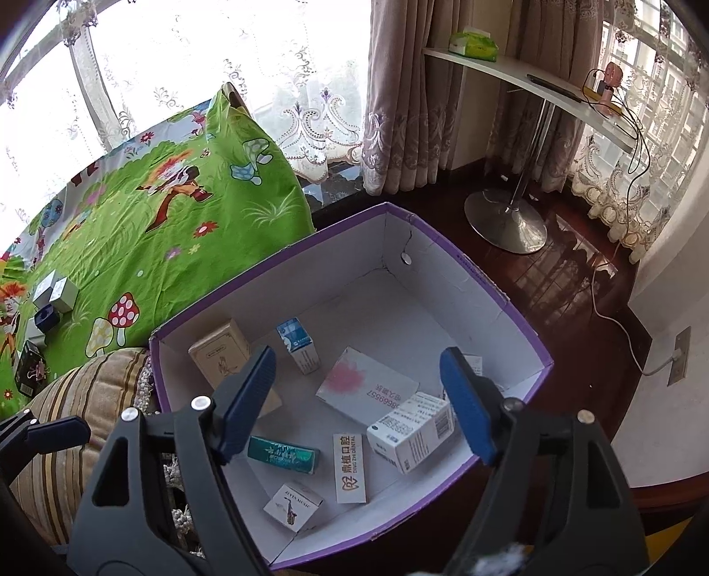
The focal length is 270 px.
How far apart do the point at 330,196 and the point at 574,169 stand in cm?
128.4

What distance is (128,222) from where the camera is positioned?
13.13 inches

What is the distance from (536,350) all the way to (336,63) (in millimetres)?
947

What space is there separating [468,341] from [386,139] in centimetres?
81.6

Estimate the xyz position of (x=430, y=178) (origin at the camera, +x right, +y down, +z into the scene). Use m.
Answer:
(0.319, -0.428, 1.127)

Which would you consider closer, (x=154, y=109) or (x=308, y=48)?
(x=154, y=109)

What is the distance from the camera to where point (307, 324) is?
0.34m

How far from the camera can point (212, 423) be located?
65 mm

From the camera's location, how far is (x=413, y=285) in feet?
1.14

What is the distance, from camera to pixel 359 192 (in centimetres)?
112.6

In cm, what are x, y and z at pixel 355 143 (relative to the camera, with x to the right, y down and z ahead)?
(-1.5, -55.8, 105.8)

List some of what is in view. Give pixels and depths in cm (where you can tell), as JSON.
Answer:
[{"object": "teal box", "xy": [284, 454], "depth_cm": 21.9}, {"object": "green cartoon sheet", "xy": [155, 222], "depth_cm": 32.1}, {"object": "white barcode box", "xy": [412, 432]}, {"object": "tan box", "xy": [217, 355], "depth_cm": 22.3}, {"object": "white shelf table", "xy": [532, 84], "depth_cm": 45.0}, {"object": "metal stand", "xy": [505, 222], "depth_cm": 110.3}]

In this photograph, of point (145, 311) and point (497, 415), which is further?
point (145, 311)

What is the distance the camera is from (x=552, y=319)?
0.89m

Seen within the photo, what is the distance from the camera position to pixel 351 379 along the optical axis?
0.864 ft

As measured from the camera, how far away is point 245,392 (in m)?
0.08

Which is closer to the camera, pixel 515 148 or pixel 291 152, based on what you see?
pixel 291 152

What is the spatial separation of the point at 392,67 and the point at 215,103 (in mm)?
530
